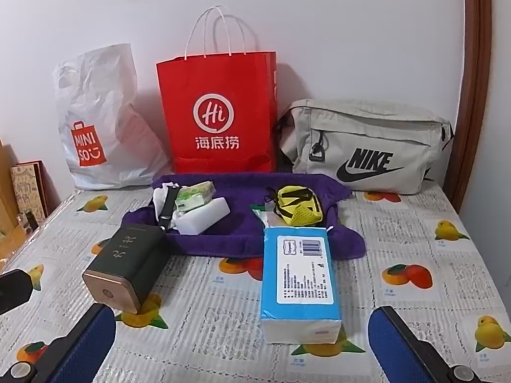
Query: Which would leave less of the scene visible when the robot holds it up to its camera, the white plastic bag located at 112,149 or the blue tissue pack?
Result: The white plastic bag
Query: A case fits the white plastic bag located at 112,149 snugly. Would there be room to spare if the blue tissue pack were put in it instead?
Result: Yes
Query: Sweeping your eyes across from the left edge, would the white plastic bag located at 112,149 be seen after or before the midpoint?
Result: Before
